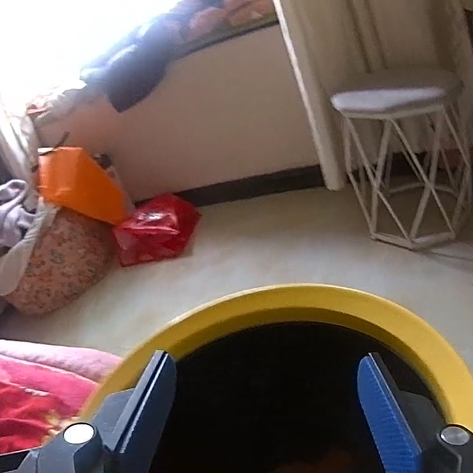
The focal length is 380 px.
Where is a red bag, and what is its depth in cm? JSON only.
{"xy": [158, 230], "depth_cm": 141.7}
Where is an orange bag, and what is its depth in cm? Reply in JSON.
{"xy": [72, 180], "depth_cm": 133.0}
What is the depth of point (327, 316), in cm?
26.0
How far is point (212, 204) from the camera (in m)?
1.630
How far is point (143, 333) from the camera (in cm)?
114.6
